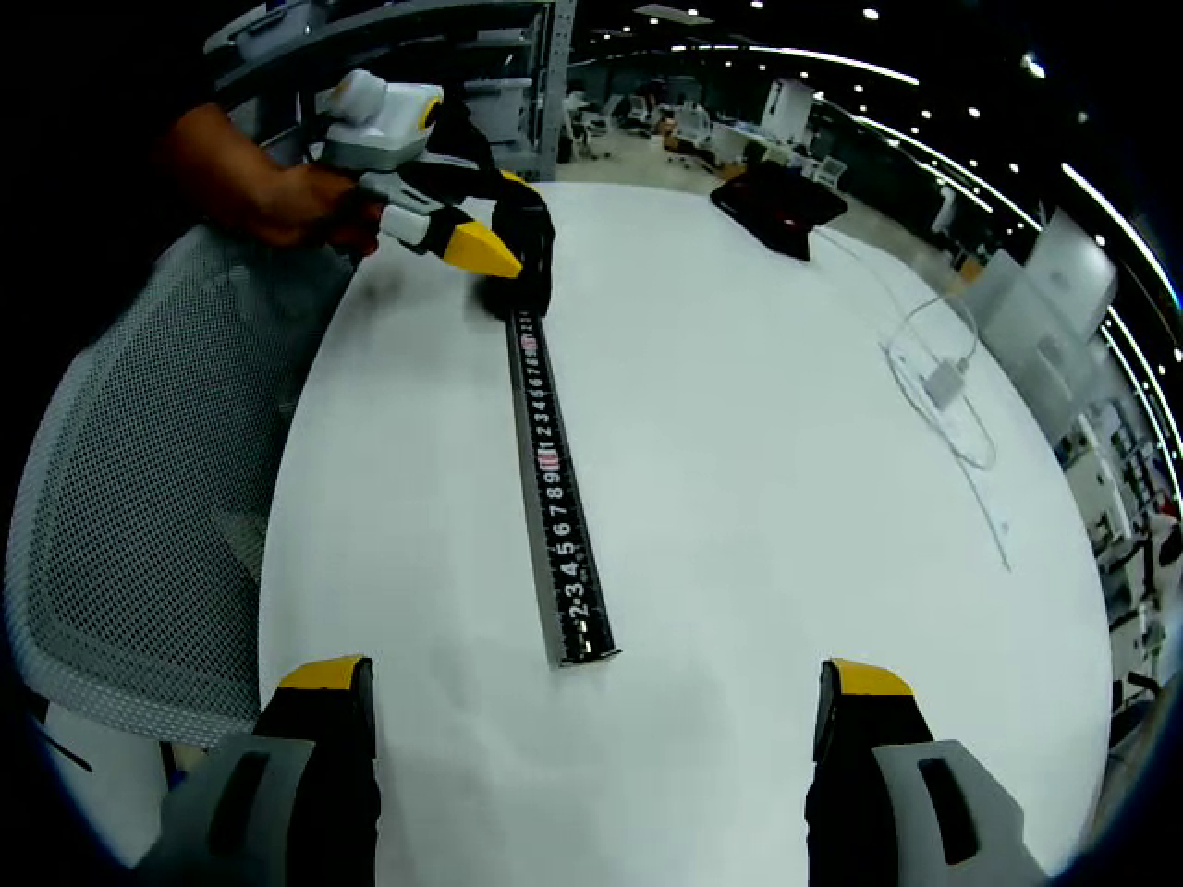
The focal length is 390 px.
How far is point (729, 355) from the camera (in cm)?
28.0
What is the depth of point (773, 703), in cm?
15.4
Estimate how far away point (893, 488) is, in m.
0.231
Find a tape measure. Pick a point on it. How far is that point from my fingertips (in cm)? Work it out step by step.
Where the fingertips would meet: at (608, 645), depth ≈ 12.5 cm
Tape measure: at (564, 562), depth ≈ 17.5 cm
Ahead = object depth − fingertip depth = 17.5 − 12.5 = 5.0 cm
Right of the fingertips ≈ -1.9 cm
Down from the fingertips ≈ -1.8 cm
Distance = √(ahead² + right² + down²) = √(5.0² + (-1.9)² + (-1.8)²) = 5.6 cm
